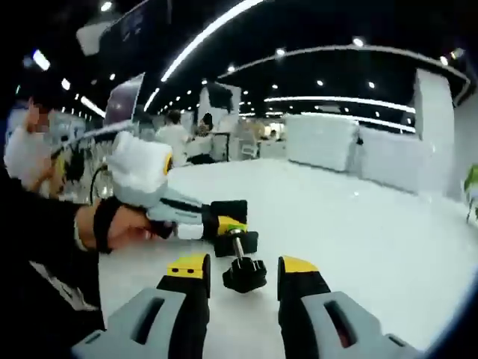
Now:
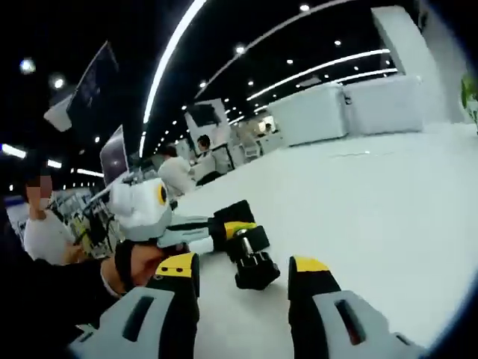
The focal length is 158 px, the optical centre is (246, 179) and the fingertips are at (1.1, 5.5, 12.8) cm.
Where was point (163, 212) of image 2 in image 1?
[162, 183]
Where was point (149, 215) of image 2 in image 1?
[148, 180]
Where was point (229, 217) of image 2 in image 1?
[224, 211]
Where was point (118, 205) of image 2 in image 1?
[119, 158]
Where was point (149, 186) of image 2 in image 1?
[159, 152]
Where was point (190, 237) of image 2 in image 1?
[182, 219]
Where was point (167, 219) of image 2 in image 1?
[163, 191]
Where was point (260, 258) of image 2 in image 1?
[257, 266]
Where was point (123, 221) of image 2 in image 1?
[117, 177]
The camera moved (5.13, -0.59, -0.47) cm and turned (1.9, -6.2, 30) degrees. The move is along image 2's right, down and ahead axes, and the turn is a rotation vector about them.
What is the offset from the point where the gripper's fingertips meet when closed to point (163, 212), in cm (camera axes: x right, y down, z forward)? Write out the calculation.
Same point in image 1: (162, 183)
Lens distortion: too large to triangulate
Depth ~ 17.3 cm
Right of the camera ~ -10.2 cm
Down from the camera ~ 4.1 cm
Offset = (right, down, depth) - fingertips = (-10.2, 4.1, 17.3) - (1.1, 5.5, 12.8) = (-11.3, -1.4, 4.5) cm
If I closed now, would that point be between the fingertips? no
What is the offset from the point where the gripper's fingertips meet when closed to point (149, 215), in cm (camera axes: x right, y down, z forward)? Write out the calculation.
Same point in image 1: (148, 180)
Lens distortion: too large to triangulate
Depth ~ 15.5 cm
Right of the camera ~ -11.3 cm
Down from the camera ~ 4.1 cm
Offset = (right, down, depth) - fingertips = (-11.3, 4.1, 15.5) - (1.1, 5.5, 12.8) = (-12.4, -1.4, 2.7) cm
If I closed now, would that point be between the fingertips? no
